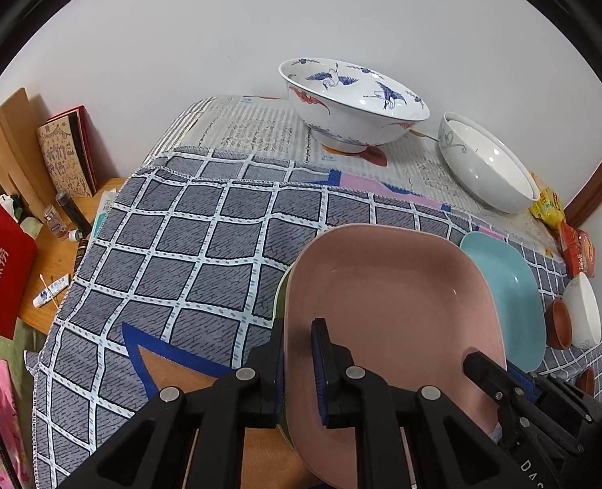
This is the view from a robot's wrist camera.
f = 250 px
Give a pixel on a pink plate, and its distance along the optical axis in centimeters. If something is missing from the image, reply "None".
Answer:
(394,306), 15.4 cm
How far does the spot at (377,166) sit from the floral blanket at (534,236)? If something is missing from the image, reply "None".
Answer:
None
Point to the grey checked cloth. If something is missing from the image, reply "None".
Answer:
(162,266)
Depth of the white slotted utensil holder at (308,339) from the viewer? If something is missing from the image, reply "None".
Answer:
None
